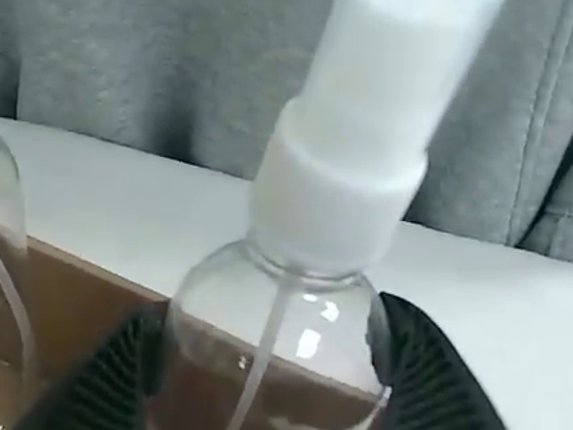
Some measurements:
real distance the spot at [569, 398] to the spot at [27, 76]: 312 millimeters
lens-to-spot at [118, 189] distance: 323 millimeters
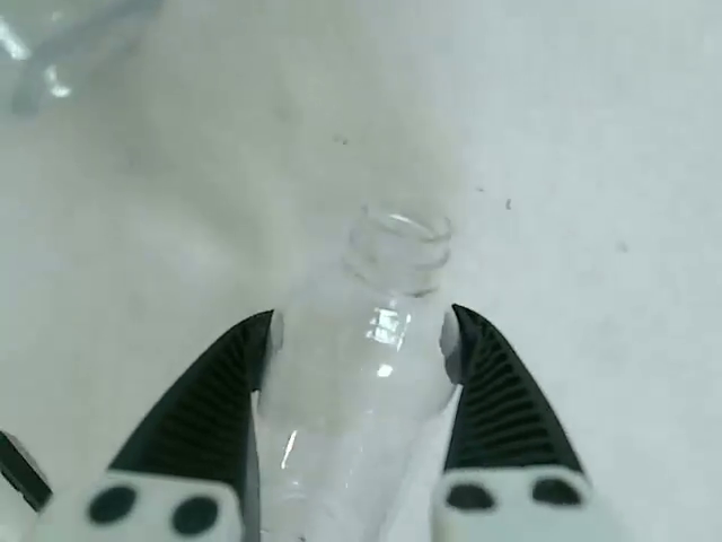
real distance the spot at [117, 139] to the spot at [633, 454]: 179 millimeters
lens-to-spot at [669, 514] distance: 173 millimeters
